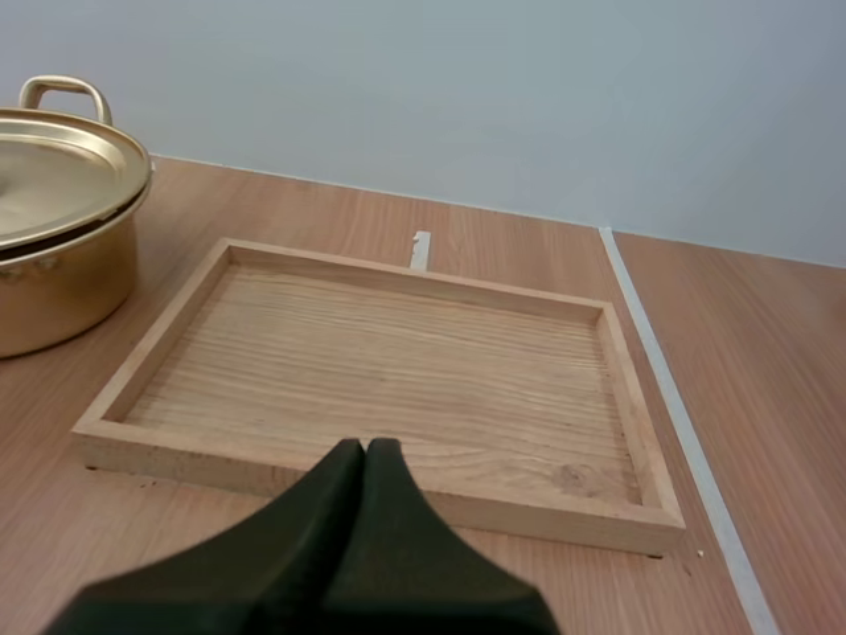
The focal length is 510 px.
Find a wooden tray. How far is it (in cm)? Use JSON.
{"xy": [283, 353], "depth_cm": 28.2}
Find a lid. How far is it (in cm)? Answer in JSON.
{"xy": [72, 168], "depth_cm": 28.3}
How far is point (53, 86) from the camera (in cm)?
32.4
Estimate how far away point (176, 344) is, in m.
0.275
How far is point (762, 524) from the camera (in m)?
0.251
